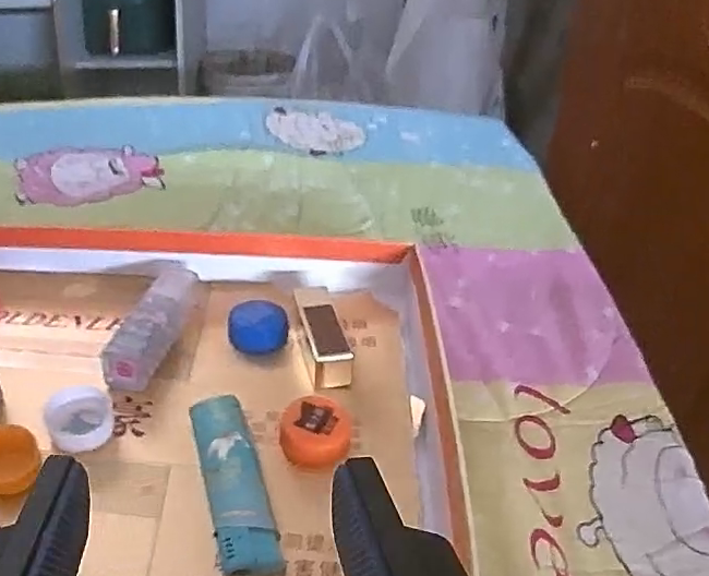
Roughly how far is pixel x=449, y=105 from pixel x=50, y=168 in the actual scene, in mm?
About 1086 millimetres.

Find the real distance, not the image one, between pixel x=590, y=15 and pixel x=646, y=165. (Unit: mm)
About 275 millimetres, straight-line.

Taking pixel x=547, y=436 as the reference, how far behind it is pixel x=449, y=105 in depth, in mm?
Pixel x=449, y=105 is farther by 1124 millimetres.

distance from camera to pixel x=50, y=168, in mm?
Estimated at 486 millimetres.

Tell me how far into the scene pixel x=590, y=15 sits, measured from the camera. (Unit: mm)
I'd estimate 913 millimetres.

